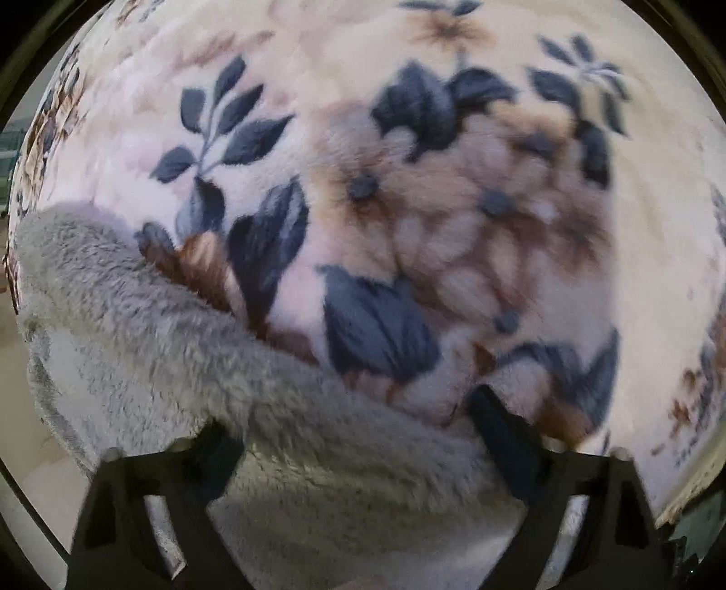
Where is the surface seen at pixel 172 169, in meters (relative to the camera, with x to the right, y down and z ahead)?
(-0.101, -0.072, 0.112)

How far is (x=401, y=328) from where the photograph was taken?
0.111 m

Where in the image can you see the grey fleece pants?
(181, 344)

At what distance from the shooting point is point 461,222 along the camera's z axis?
0.338ft

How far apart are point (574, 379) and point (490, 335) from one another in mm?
60

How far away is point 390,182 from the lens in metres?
0.104

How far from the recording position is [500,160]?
94 mm

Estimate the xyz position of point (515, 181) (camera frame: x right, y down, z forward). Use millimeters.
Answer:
(63, -51, 95)

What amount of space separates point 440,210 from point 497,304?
0.149 ft

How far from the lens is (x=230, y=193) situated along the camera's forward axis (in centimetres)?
11.2

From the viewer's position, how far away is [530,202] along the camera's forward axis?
95mm

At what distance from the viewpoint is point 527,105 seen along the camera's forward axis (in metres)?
0.084

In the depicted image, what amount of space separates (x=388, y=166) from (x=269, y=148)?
2.09 inches

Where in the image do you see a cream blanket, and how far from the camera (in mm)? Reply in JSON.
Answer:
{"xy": [453, 218], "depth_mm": 103}

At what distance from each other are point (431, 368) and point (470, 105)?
0.113m

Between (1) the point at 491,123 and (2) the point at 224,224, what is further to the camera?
(2) the point at 224,224

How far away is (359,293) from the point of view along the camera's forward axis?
0.111 meters
